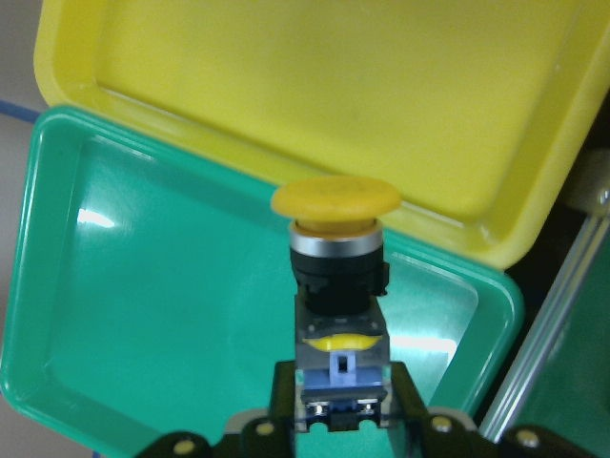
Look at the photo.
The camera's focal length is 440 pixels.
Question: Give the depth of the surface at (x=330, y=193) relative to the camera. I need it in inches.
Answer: That's 5.1 inches.

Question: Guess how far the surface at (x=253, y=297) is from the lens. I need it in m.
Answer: Looks like 0.319 meters.

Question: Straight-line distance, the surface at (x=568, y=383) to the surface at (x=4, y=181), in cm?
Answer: Looks like 40.7 centimeters.

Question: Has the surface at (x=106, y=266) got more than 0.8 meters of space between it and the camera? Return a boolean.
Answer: false

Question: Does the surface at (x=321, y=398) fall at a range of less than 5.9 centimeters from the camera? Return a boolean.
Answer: false

